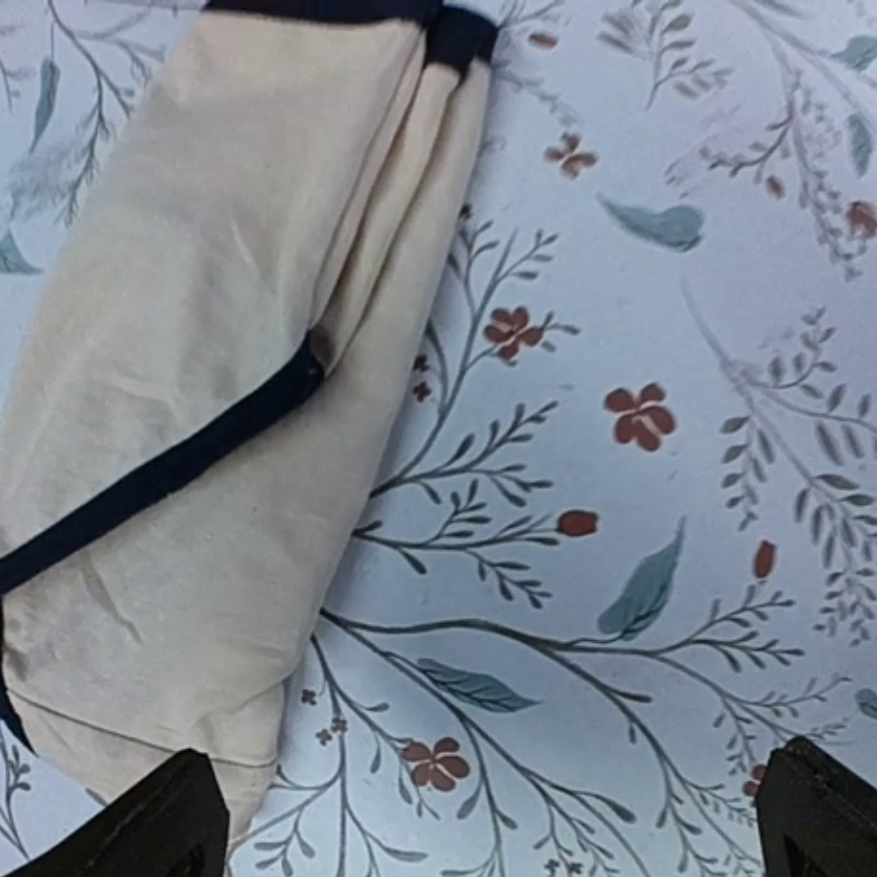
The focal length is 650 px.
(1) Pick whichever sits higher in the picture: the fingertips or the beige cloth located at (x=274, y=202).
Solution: The beige cloth located at (x=274, y=202).
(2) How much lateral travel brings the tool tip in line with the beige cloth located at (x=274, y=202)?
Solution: 5.2 cm to the left.
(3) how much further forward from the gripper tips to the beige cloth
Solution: 9.5 cm.
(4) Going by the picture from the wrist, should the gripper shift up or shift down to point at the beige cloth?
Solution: Up.
